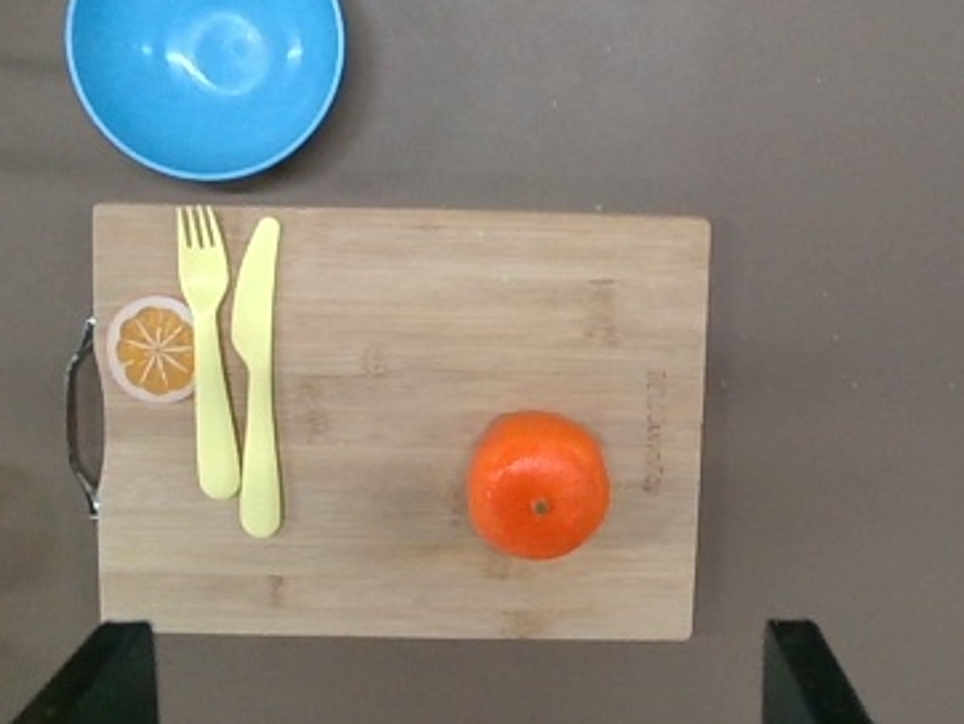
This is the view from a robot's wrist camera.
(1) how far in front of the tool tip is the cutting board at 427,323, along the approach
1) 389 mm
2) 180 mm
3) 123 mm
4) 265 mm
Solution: 1)
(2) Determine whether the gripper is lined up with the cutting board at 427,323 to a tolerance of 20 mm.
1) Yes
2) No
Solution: 2)
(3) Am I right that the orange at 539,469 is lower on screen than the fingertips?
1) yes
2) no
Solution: 2)
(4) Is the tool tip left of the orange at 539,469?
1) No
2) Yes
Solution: 2)
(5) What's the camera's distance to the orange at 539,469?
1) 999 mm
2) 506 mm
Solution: 2)
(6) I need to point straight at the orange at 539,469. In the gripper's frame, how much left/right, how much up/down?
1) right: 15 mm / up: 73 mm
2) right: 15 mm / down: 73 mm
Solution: 2)
